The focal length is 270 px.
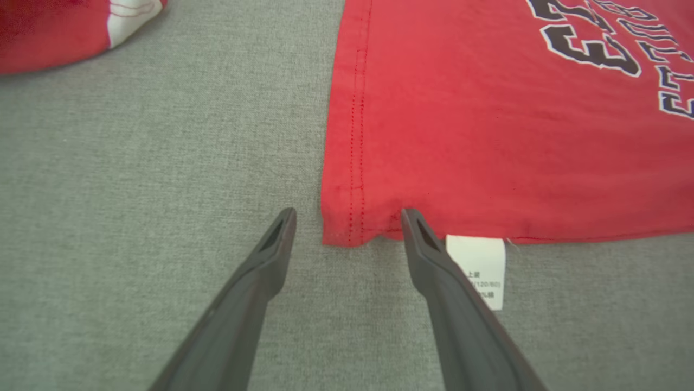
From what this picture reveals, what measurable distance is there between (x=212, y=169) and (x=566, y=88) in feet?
0.683

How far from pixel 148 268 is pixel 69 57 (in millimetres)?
123

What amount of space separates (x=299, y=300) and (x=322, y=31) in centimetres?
14.9

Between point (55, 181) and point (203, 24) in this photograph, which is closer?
point (55, 181)

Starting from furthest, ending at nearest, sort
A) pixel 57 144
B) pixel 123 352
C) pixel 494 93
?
1. pixel 494 93
2. pixel 57 144
3. pixel 123 352

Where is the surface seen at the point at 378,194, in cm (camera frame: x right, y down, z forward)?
(1.5, 0.3, 11.8)

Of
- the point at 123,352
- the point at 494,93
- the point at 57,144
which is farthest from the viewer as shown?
the point at 494,93

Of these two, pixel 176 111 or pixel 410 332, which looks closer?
pixel 410 332

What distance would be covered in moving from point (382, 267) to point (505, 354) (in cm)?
6.2

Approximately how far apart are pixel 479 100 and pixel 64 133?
214 mm

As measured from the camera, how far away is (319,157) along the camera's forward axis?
0.127 metres

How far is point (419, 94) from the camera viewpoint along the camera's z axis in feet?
0.476

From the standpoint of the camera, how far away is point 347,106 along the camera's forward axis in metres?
0.137

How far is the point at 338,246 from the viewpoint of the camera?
0.115 m

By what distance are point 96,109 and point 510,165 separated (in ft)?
0.688

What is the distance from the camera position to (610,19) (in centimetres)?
20.8

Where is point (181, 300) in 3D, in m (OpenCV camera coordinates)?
(-0.065, 0.045, 0.104)

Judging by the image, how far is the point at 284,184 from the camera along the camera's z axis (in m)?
0.121

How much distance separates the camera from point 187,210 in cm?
11.4

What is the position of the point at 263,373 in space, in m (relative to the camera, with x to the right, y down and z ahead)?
(-0.032, 0.071, 0.100)

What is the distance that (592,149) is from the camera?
143 millimetres

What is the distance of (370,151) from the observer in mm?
128

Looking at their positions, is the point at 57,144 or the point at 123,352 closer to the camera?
the point at 123,352
